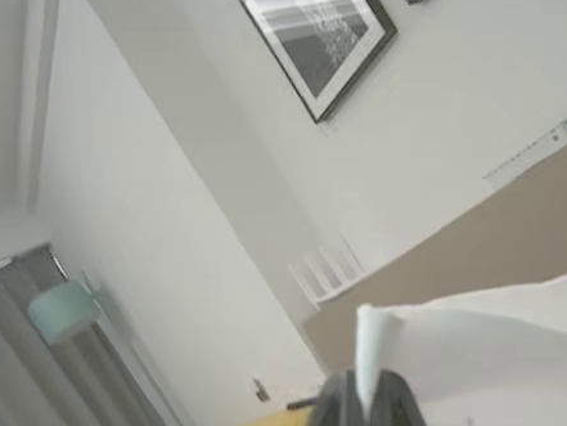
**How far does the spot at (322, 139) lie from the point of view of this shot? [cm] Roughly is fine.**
Close to 195 cm.

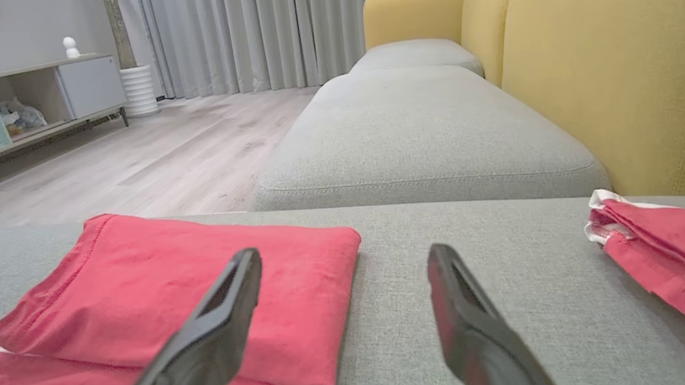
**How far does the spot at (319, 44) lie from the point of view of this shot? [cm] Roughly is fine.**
Close to 357 cm.

